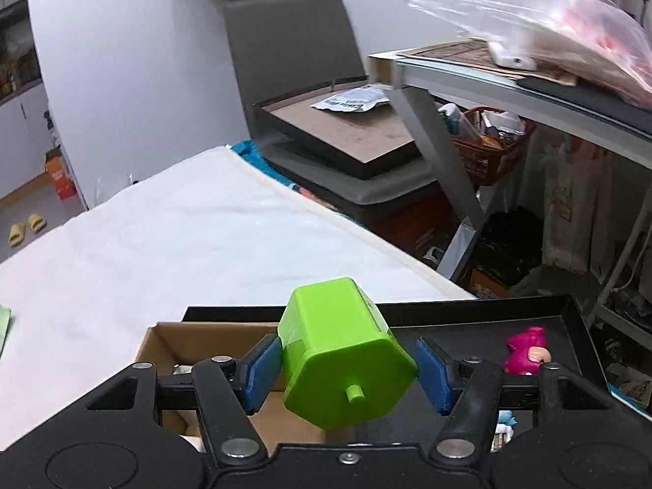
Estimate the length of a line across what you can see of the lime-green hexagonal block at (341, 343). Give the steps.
Actual size: about 5.5 cm
Opposite edges: (328, 281), (358, 422)
Apparent size = sqrt((358 - 328)^2 + (422 - 281)^2) = 144 px
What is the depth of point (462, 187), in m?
0.589
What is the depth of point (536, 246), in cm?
69.0
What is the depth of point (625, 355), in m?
0.612
